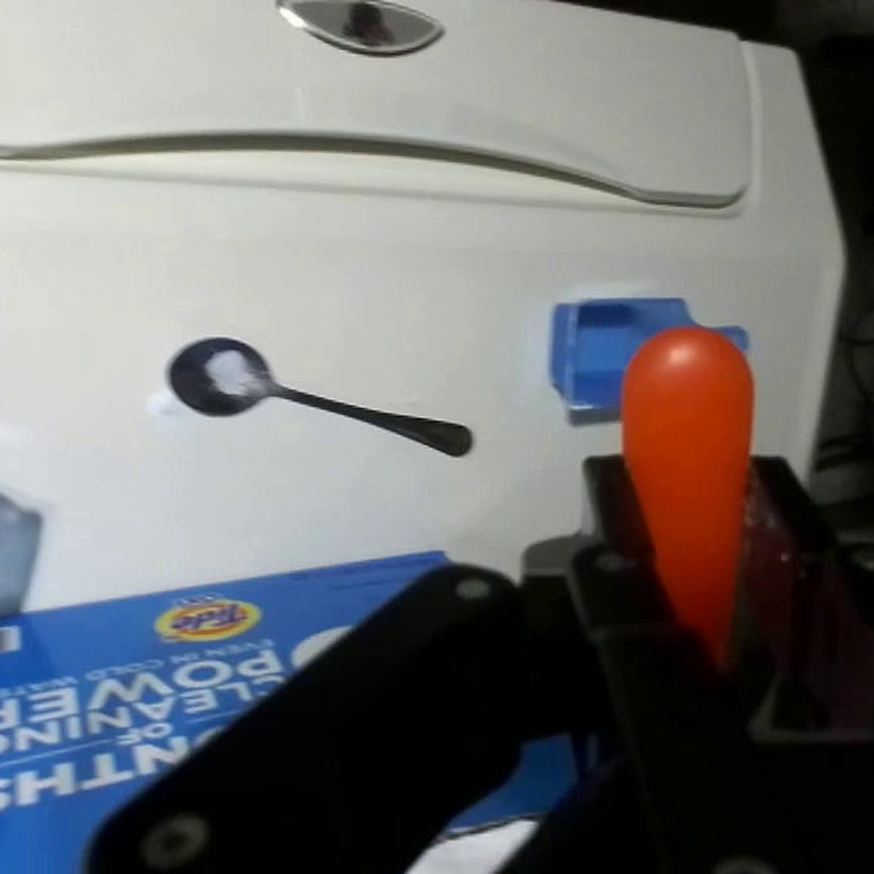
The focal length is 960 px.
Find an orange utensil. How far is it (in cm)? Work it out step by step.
Pixel: (686, 407)
Opposite edges: (635, 492), (745, 497)
Span in pixels = sqrt((745 - 635)^2 + (497 - 492)^2) = 110 px
Physical span: about 1.8 cm
Depth = focal length * physical span / span in pixels = 960 * 1.8 / 110 = 15.7 cm
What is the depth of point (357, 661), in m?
0.106
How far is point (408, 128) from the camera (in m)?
0.525
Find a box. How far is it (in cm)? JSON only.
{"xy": [29, 712], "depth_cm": 39.1}
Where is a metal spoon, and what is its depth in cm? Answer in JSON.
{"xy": [221, 372], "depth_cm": 48.7}
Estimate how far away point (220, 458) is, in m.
0.497
